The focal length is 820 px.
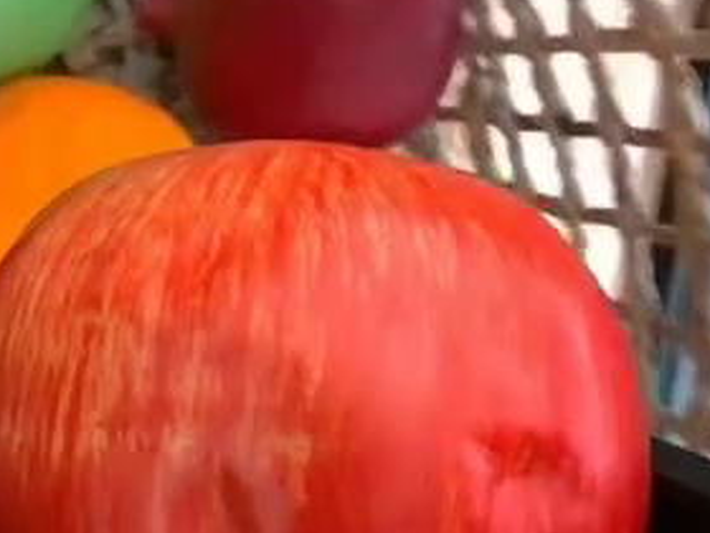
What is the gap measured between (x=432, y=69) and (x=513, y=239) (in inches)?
6.09

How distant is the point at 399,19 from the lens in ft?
0.707

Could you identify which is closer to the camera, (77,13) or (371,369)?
(371,369)

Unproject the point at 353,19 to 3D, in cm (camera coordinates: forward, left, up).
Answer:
(21.0, 0.1, 6.1)

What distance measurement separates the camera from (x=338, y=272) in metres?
0.072

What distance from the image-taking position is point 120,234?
0.075 metres

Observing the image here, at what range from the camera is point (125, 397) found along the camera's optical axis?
0.068 metres

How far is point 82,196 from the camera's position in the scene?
3.24 inches

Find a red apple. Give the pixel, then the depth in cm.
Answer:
[297, 453], 6.7 cm

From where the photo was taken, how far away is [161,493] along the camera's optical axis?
0.067 m

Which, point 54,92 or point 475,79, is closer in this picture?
point 54,92

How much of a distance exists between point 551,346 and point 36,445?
47 millimetres

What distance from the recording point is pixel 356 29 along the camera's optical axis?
0.693 feet

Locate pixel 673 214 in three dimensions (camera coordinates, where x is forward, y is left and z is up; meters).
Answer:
(0.241, -0.085, 0.014)

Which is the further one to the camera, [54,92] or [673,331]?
[673,331]

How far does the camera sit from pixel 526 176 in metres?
0.279

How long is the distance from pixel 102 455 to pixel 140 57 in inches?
8.18

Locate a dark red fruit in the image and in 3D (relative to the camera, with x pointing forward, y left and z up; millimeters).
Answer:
(325,8), at (208, 8, 63)
